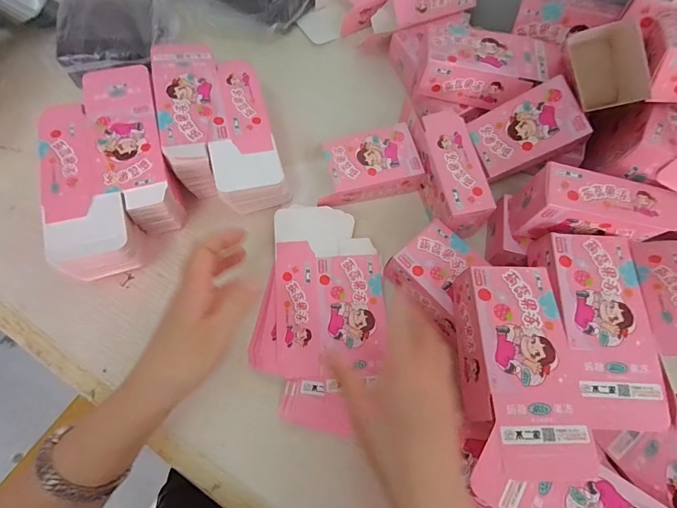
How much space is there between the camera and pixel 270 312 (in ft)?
1.30

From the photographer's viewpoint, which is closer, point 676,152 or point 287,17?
point 676,152

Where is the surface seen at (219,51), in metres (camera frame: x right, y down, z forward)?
(-0.172, -0.293, 0.550)

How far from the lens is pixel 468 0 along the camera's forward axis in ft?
1.70

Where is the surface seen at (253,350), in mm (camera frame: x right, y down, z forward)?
(-86, 98, 384)

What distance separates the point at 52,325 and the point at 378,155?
38.8cm

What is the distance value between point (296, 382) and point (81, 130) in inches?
13.29

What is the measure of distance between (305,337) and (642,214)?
1.074 feet

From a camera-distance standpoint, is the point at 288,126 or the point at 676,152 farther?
the point at 288,126

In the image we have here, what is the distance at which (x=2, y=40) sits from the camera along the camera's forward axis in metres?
0.52

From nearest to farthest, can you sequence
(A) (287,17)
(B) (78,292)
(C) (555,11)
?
(B) (78,292) → (C) (555,11) → (A) (287,17)

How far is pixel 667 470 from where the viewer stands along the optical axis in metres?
0.32

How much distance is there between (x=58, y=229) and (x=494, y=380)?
0.40 meters

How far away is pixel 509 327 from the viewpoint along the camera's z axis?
0.31 metres

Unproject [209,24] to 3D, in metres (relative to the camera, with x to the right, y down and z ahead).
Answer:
(-0.183, -0.326, 0.539)

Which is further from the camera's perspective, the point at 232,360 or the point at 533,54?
the point at 533,54

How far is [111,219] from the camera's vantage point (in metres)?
0.36

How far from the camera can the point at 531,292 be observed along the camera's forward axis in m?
0.33

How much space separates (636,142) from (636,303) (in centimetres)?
14.4

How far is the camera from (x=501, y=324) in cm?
31.3

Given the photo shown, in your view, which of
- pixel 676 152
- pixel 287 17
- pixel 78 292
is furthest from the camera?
pixel 287 17

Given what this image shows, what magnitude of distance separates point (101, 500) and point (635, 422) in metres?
0.41

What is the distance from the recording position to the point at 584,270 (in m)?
0.34
